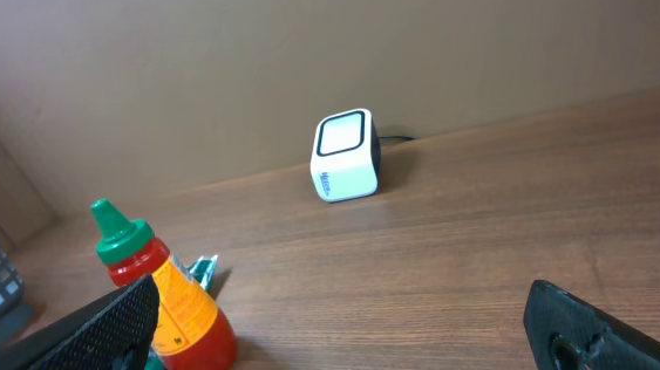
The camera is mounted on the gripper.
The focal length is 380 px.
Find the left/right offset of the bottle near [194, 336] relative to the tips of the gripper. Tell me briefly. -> Roughly 122 mm to the left.
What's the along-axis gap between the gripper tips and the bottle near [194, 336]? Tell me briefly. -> Estimated 147 mm.
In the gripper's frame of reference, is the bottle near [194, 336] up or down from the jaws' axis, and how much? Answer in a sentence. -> It's 190 mm down in the gripper's frame.
